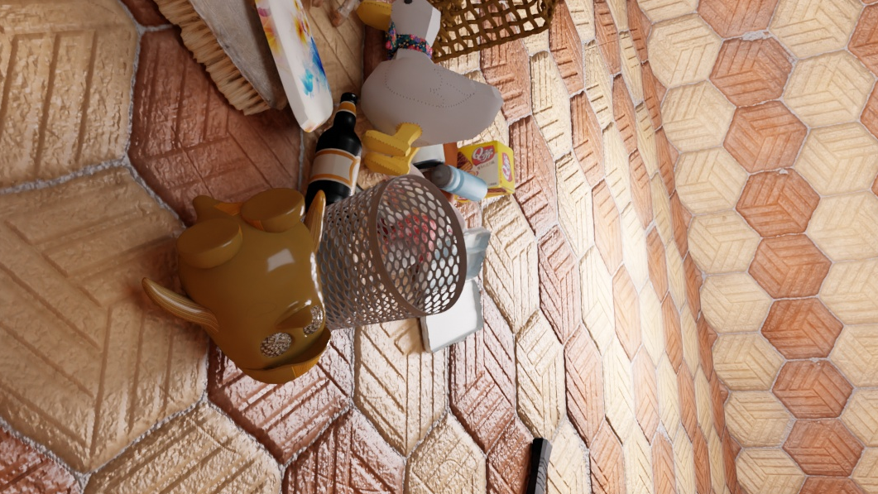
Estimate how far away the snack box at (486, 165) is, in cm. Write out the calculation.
Endpoints: (456, 165), (514, 165)
Real size ≈ 9.8 cm
Size in the image = 514 - 456 = 58 px
Focal length ≈ 760 px
Depth = focal length × real size / size in the image = 760 × 9.8 / 58 = 128.4 cm
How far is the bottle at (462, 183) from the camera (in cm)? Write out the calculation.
Endpoints: (430, 171), (486, 194)
Real size ≈ 9.6 cm
Size in the image = √((486 - 430)² + (194 - 171)²) = 61 px
Depth = focal length × real size / size in the image = 760 × 9.6 / 61 = 119.6 cm
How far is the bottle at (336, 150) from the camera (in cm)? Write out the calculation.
Endpoints: (351, 92), (327, 204)
Real size ≈ 14.9 cm
Size in the image = √((351 - 327)² + (204 - 92)²) = 115 px
Depth = focal length × real size / size in the image = 760 × 14.9 / 115 = 98.5 cm
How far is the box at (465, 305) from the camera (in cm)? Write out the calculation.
Endpoints: (488, 229), (428, 351)
Real size ≈ 22.0 cm
Size in the image = √((488 - 428)² + (351 - 229)²) = 136 px
Depth = focal length × real size / size in the image = 760 × 22.0 / 136 = 122.9 cm
